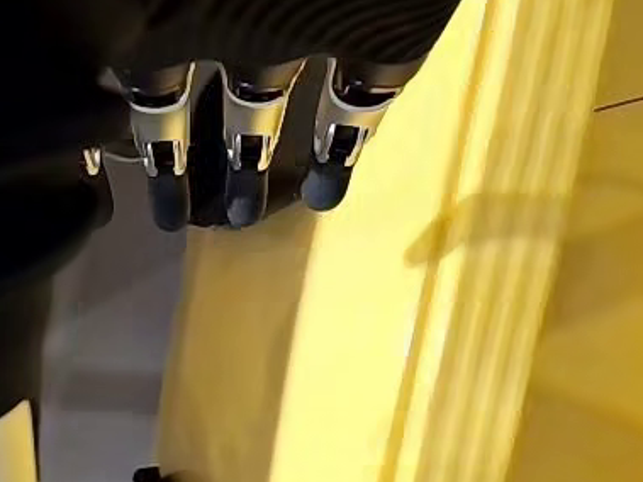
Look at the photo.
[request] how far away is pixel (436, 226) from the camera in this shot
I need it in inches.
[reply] 8.1 in
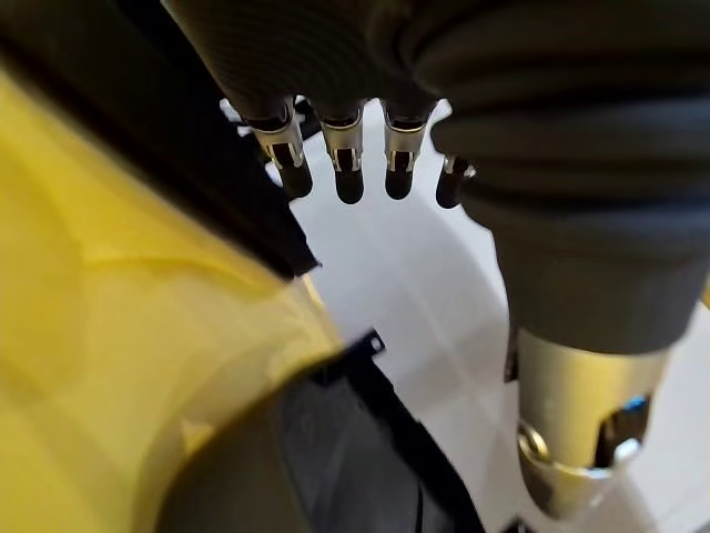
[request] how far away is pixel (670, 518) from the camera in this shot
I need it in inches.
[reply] 19.3 in
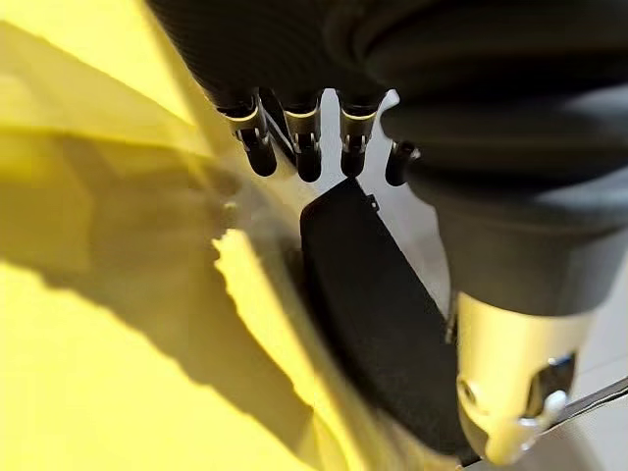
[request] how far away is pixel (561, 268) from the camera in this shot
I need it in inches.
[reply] 2.1 in
